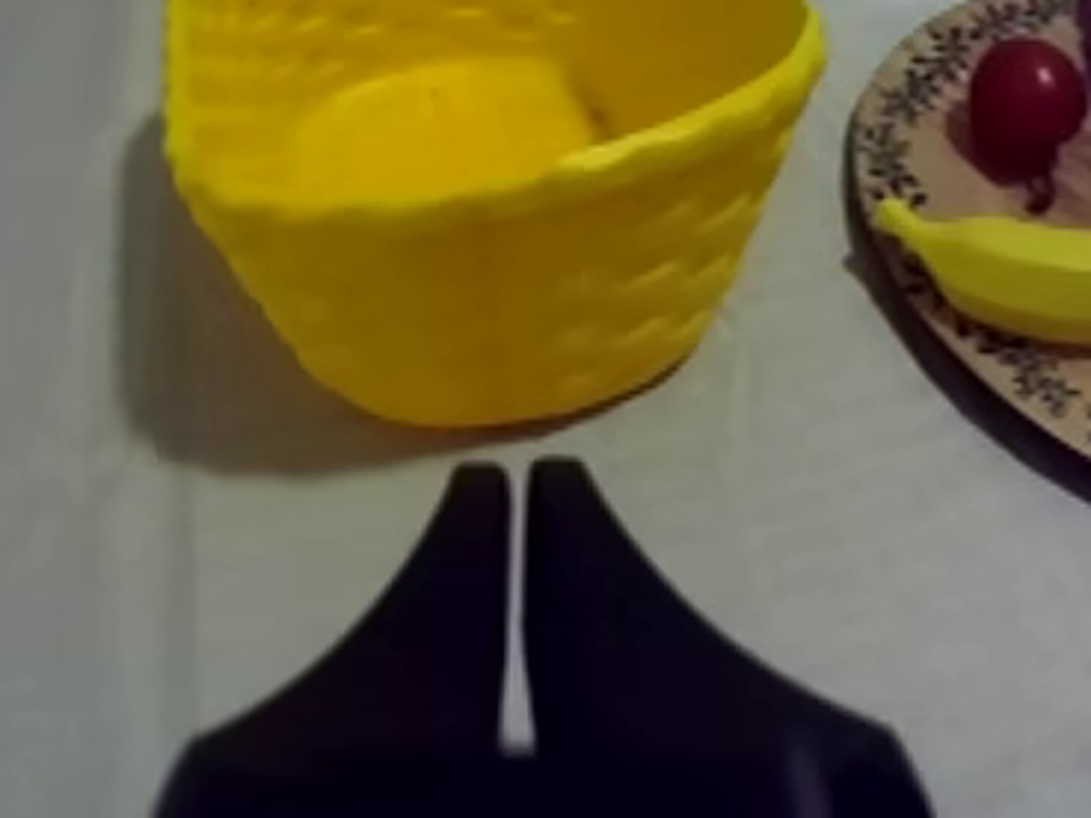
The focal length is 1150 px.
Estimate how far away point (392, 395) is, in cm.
34.4
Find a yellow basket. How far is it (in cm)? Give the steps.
Position in the image: (472, 268)
Edge pixels: (164, 125), (796, 125)
Size in pixels = 796 − 164 = 632 px
Actual size ≈ 17.6 cm
Distance = focal length × actual size / size in pixels = 1150 × 17.6 / 632 = 32.0 cm
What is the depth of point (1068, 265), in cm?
33.9
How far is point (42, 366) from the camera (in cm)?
40.3
